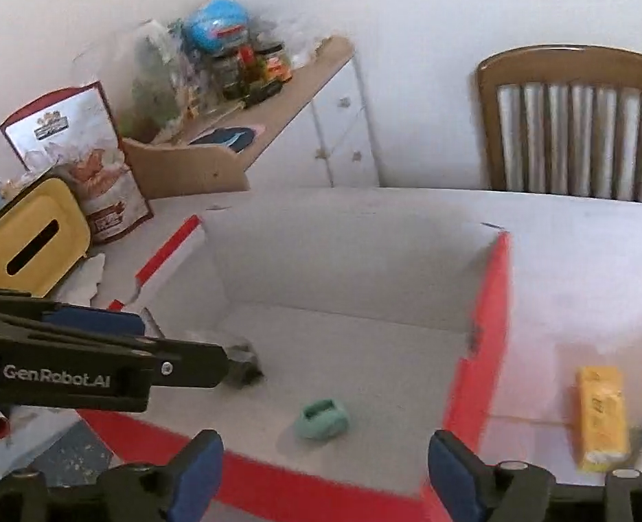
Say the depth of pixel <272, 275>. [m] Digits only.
0.473
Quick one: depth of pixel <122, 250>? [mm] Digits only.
677
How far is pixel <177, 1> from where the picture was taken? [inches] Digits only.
42.4
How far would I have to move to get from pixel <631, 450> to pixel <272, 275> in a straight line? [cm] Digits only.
33.7
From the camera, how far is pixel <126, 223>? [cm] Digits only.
70.2
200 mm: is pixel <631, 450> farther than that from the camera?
yep
